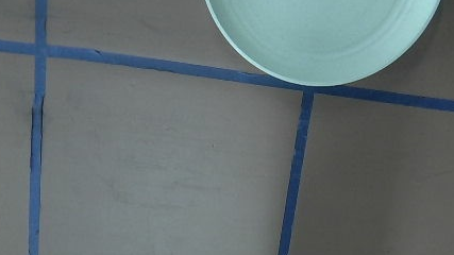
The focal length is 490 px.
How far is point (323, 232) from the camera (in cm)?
46.9
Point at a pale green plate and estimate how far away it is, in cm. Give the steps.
Location: (318, 14)
Endpoints: (212, 15), (432, 15)
Apparent size = 432 - 212 = 220 px
Physical size ~ 17.9 cm
Depth = focal length * physical size / apparent size = 490 * 17.9 / 220 = 39.9 cm
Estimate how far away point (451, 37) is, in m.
0.425
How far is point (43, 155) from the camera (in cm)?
45.9
